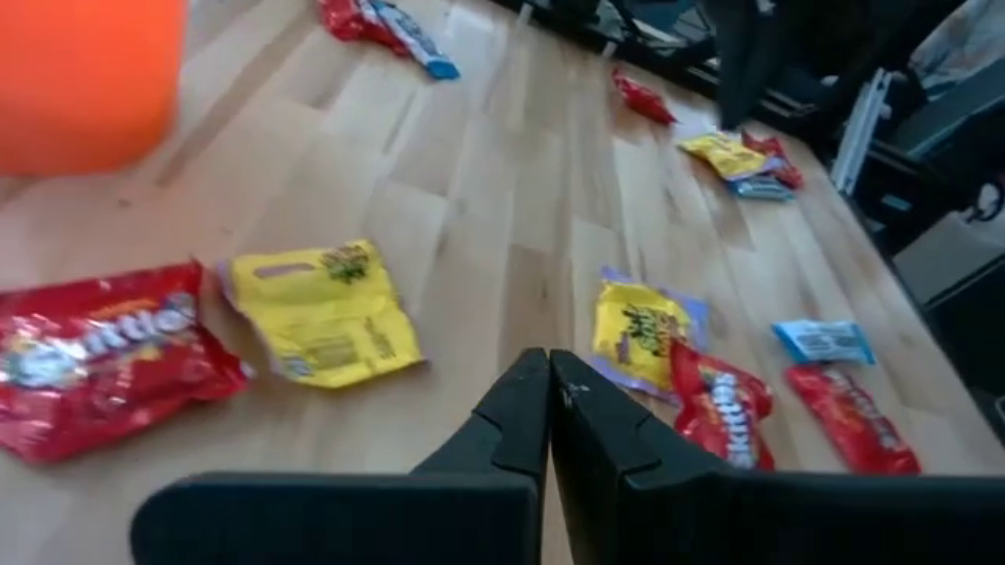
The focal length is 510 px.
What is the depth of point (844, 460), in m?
0.303
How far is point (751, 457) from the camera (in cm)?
25.7
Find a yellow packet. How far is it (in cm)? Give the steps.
Position in the image: (316, 297)
Edge pixels: (260, 332), (392, 288)
Size in the image = √((392 − 260)² + (332 − 288)²) = 139 px
True size ≈ 6.4 cm
Distance from the camera = focal length × true size / size in the image = 510 × 6.4 / 139 = 23.5 cm
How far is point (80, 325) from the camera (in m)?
0.184
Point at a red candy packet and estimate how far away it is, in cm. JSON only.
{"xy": [113, 358], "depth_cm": 17.9}
